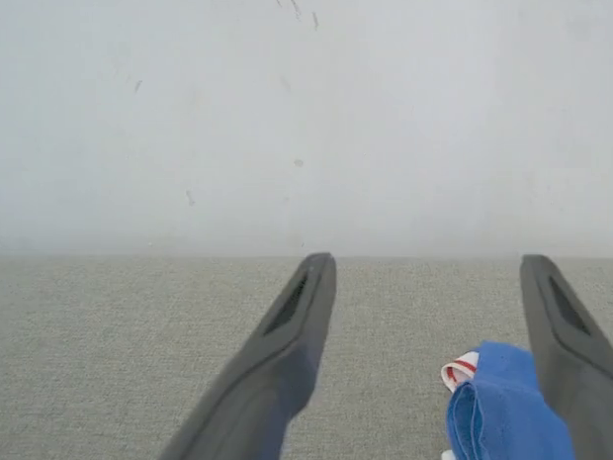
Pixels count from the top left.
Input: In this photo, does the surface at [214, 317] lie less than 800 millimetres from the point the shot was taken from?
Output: yes
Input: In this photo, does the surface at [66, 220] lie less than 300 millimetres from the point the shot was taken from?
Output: no
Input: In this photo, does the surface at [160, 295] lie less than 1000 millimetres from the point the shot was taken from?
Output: yes
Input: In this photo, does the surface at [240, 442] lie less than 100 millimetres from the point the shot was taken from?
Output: yes
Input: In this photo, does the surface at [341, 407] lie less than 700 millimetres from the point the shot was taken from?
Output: yes
